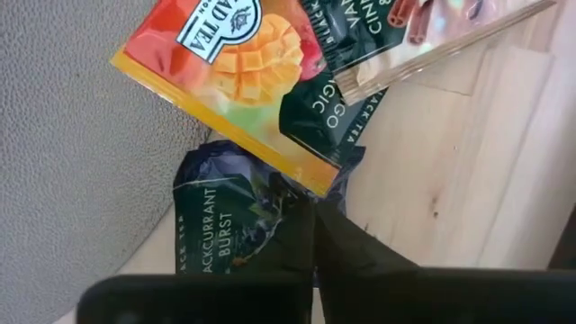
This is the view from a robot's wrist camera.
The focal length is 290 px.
- camera range to pixel (567, 177): 11.6 cm
- depth at the dark blackcurrant packet at (229, 229): 10.0 cm
- range to pixel (397, 116): 10.4 cm
- the orange mango packet at (229, 76) camera distance: 8.5 cm
- depth of the dark green packet at (328, 112): 9.3 cm
- lens-to-pixel (448, 230) distance: 11.7 cm
